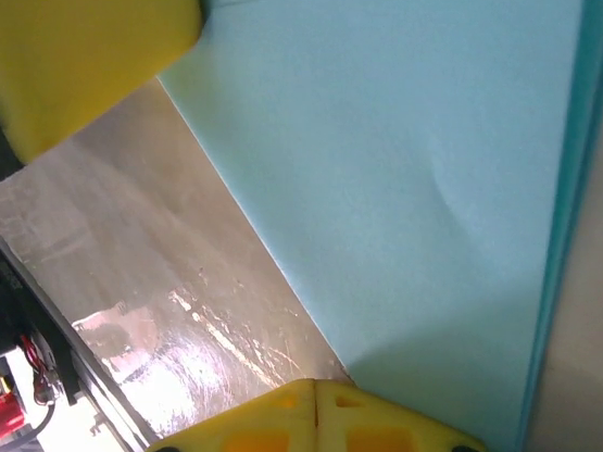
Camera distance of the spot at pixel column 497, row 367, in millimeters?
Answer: 60 mm.
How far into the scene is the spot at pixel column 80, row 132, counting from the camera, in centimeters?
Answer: It's 14.4 cm away.
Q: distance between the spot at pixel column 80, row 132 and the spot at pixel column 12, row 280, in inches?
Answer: Roughly 10.2 in in a straight line.
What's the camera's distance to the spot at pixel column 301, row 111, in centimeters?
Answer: 7.2 cm or so.
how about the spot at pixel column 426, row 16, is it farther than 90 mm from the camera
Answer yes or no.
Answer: No.
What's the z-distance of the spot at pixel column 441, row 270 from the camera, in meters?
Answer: Looks like 0.062 m.
